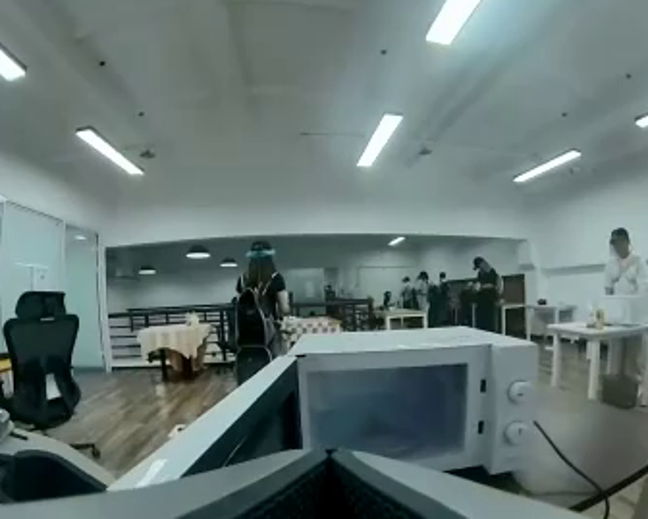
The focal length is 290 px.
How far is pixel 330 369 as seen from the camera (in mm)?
464

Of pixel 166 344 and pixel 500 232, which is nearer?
pixel 166 344

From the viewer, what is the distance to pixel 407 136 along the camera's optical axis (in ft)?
14.58

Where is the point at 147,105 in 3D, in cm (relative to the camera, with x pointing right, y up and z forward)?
(-237.2, 216.6, 353.9)

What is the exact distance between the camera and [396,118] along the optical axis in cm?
284.6

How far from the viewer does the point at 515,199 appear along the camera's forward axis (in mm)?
5332

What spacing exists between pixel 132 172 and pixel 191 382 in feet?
9.64

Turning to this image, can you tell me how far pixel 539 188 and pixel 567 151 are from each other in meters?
2.18

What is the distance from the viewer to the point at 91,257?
4170mm

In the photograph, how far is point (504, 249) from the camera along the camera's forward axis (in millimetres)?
5650

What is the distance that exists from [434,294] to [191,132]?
502.9cm

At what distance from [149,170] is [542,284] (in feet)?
25.01

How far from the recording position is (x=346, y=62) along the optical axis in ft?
10.31

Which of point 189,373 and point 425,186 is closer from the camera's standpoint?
point 189,373

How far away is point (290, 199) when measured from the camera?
495.9 cm

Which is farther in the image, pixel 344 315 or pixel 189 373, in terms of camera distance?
pixel 344 315

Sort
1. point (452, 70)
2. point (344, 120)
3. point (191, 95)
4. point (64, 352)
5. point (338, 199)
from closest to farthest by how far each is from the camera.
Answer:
point (64, 352) < point (452, 70) < point (191, 95) < point (344, 120) < point (338, 199)

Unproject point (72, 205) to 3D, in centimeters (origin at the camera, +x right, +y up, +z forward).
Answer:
(-390.1, 98.4, 382.4)

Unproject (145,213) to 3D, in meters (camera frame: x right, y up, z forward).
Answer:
(-3.053, 0.872, 4.673)

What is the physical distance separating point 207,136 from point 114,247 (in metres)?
2.49

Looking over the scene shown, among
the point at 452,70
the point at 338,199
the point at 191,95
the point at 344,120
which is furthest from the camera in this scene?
the point at 338,199

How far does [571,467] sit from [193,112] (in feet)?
16.02

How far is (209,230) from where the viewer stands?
477.5cm
